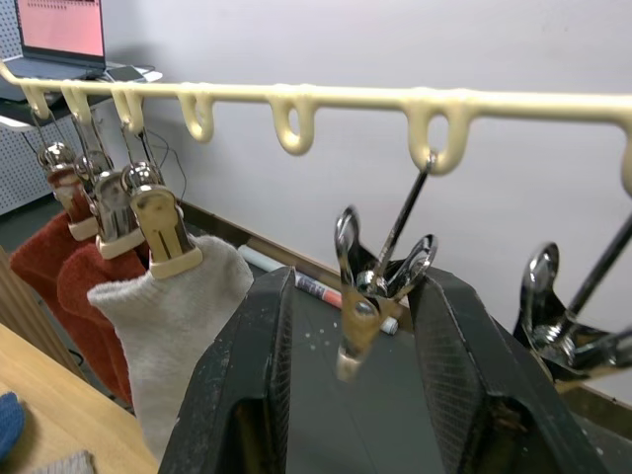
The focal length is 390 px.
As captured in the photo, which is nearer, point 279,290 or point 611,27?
point 279,290

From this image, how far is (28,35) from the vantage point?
116.5 cm

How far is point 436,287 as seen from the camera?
0.274 feet

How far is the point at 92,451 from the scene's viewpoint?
0.324 m

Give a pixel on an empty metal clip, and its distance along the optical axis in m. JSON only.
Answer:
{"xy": [380, 280], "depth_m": 0.101}

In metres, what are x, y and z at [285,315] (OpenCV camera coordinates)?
(-0.006, 0.017, 0.079)

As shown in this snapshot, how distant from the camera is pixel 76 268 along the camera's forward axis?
0.664 feet

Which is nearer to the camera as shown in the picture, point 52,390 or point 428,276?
point 428,276

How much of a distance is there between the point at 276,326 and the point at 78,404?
383mm

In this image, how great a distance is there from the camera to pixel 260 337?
0.070 m

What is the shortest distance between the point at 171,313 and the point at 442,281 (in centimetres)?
13.8

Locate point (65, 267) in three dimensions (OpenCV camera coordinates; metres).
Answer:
(-0.134, 0.018, 0.204)

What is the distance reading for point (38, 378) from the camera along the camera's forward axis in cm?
37.4

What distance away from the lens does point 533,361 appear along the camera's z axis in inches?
2.53

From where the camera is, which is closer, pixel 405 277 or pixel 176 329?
pixel 405 277

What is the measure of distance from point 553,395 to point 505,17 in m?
0.761

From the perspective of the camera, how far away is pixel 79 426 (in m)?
0.341

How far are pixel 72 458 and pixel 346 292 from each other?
0.336m
